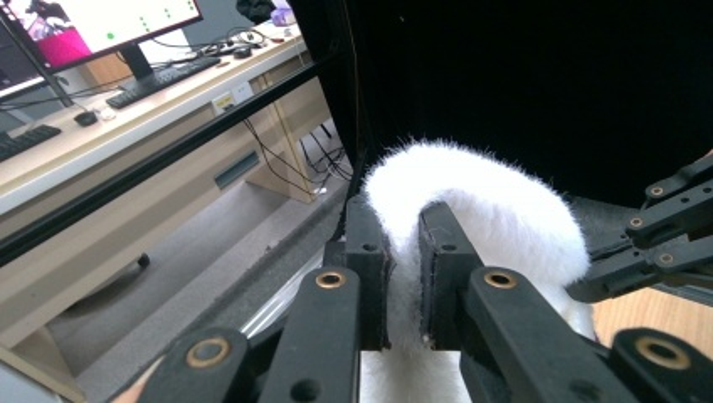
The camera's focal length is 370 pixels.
(1) From the camera, how far is the surface at <438, 56>? (Unit: m) Number only.
Solution: 1.33
(2) Distance of the surface at <150, 170> from the lens? (Unit: m) Number only.
Solution: 0.90
(3) Q: distance between the surface at <222, 17> and the surface at <169, 83>? (Unit: m) Number only.
Solution: 1.01
